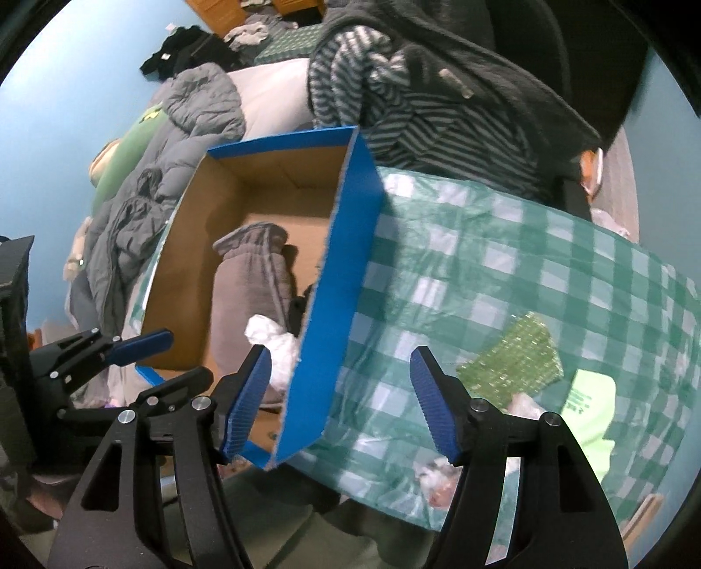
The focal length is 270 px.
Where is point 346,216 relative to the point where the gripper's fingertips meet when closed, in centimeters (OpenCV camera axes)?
(0.5, -9.2, 9.3)

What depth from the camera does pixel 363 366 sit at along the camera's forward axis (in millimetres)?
276

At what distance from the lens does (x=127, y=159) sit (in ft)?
3.316

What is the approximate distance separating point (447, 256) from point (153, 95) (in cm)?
228.0

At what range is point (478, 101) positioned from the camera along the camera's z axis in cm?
31.0

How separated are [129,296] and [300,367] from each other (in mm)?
1172

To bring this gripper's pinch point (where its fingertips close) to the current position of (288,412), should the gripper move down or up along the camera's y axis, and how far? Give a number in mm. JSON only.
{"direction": "down", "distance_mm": 58}

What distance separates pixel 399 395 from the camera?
0.839 ft

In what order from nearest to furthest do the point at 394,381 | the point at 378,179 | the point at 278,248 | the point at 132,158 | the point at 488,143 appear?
the point at 394,381 → the point at 378,179 → the point at 278,248 → the point at 488,143 → the point at 132,158

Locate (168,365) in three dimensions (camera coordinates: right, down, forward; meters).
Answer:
(-0.233, 0.112, 0.304)

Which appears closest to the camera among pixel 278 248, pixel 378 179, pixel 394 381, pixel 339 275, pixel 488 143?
pixel 339 275

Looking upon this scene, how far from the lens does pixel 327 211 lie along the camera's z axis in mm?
338

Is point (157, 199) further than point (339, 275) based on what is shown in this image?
Yes

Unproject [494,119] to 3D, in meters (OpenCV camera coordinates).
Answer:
(0.264, -0.278, 0.340)

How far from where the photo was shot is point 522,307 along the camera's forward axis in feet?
0.758

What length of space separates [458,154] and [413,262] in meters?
0.300

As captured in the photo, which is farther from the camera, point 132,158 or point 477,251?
point 132,158

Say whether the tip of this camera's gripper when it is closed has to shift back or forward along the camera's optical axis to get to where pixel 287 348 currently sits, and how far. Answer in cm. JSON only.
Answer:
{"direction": "forward", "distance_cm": 11.4}

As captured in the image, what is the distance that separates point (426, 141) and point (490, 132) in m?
0.126

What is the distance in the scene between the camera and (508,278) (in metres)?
0.243

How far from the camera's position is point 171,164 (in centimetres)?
80.4

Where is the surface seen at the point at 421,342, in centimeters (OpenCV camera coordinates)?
(8.3, 6.0, 26.2)

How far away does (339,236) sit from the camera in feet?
0.707

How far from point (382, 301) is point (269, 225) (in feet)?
0.502

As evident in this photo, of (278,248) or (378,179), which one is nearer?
(378,179)

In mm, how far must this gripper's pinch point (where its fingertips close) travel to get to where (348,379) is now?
164

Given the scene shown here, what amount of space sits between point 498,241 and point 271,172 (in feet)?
0.962
